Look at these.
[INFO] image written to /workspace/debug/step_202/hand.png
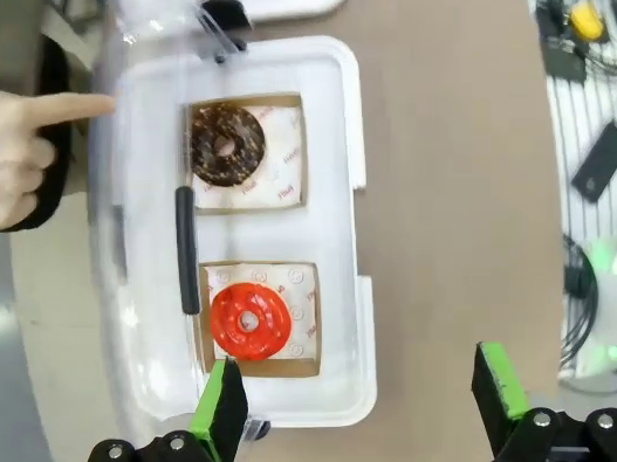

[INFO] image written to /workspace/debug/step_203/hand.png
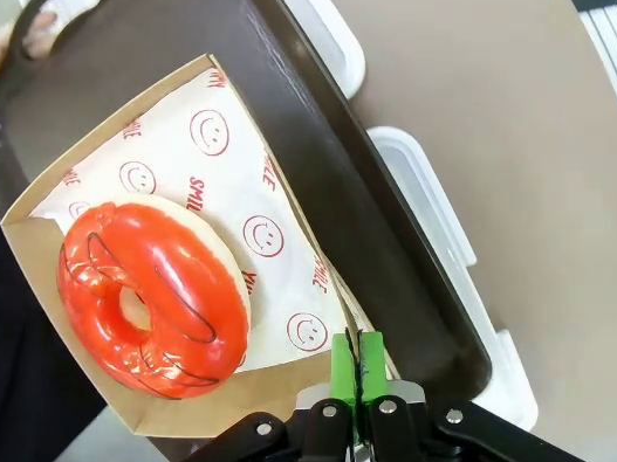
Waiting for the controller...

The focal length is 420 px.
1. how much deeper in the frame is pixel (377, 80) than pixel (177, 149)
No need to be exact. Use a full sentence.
The offset in depth of pixel (377, 80) relative to pixel (177, 149) is 277 mm.
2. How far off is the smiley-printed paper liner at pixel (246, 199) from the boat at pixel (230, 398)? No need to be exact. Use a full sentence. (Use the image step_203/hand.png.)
A straight line from the boat at pixel (230, 398) to the smiley-printed paper liner at pixel (246, 199) would be 99 mm long.
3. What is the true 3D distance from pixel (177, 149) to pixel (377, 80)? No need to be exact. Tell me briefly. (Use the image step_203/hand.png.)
The distance separating pixel (177, 149) and pixel (377, 80) is roughly 330 mm.
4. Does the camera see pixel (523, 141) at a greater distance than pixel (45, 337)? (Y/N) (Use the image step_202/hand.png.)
N
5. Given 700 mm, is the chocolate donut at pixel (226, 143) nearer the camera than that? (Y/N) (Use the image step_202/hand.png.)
Y
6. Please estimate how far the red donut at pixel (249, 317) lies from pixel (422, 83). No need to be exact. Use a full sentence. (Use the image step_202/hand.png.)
The 3D distance between the red donut at pixel (249, 317) and pixel (422, 83) comes to 339 mm.
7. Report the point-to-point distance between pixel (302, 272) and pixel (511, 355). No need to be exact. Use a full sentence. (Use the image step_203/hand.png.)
The actual distance between pixel (302, 272) and pixel (511, 355) is close to 417 mm.
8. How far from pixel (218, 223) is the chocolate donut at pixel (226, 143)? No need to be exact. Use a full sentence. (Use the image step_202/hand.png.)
Measured in 3D, the distance from the chocolate donut at pixel (226, 143) to pixel (218, 223) is 95 mm.
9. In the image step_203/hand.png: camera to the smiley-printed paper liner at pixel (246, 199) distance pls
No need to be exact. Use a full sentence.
The smiley-printed paper liner at pixel (246, 199) sits 155 mm from the camera.
